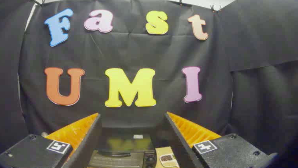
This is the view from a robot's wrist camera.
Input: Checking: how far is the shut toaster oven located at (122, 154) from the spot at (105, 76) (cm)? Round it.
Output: 57 cm
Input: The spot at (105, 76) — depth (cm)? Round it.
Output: 80 cm
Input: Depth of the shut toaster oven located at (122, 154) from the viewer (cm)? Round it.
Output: 44 cm
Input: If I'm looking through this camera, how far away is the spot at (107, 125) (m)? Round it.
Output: 0.77 m
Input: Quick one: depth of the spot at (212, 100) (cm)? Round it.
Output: 94 cm
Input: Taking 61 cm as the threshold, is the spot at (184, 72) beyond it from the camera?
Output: Yes
